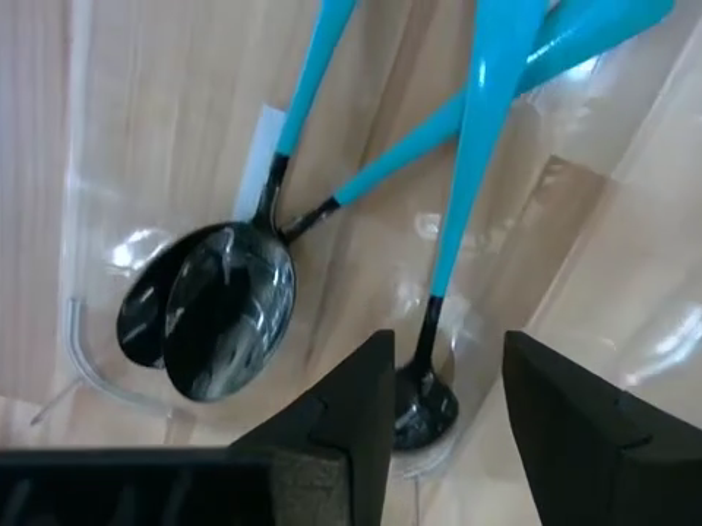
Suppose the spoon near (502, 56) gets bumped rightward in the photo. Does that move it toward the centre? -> no
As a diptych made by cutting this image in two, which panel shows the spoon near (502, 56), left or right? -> right
